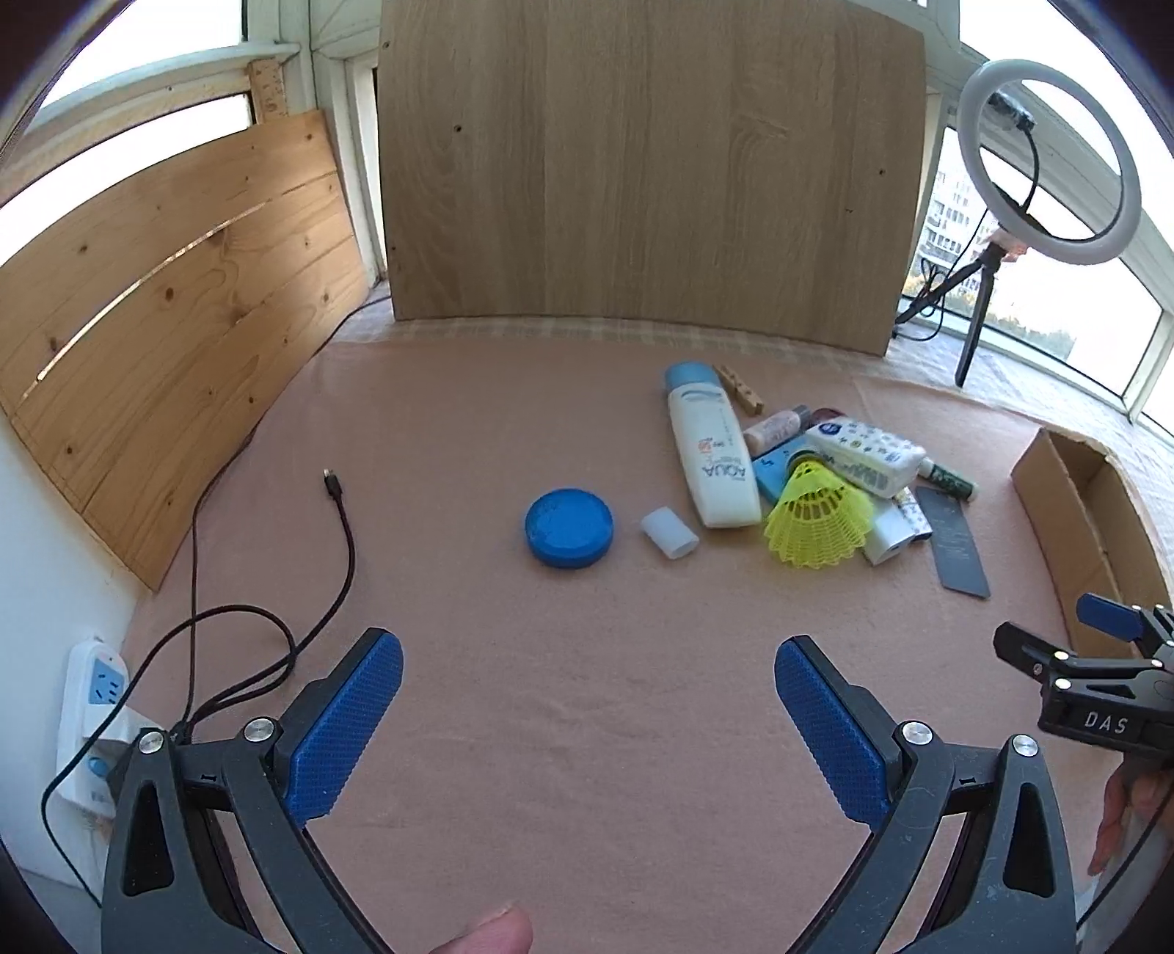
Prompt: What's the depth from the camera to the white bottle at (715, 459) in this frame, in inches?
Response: 10.5in

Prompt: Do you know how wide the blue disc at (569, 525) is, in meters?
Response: 0.049m

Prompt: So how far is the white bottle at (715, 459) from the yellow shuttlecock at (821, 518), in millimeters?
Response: 74mm

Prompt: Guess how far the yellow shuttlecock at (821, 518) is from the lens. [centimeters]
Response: 23.1cm

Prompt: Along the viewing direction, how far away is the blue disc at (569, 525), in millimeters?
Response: 251mm

